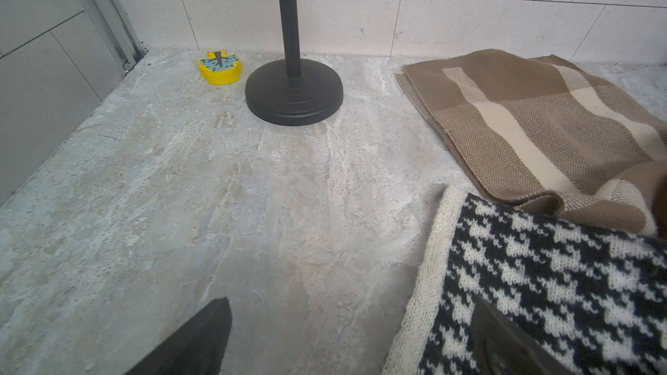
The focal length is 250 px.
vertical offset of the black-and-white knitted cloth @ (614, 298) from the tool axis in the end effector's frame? Down: 0.056 m
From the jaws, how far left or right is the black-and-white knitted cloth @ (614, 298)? Right: 0.166 m
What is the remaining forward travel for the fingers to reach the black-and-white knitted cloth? 0.042 m
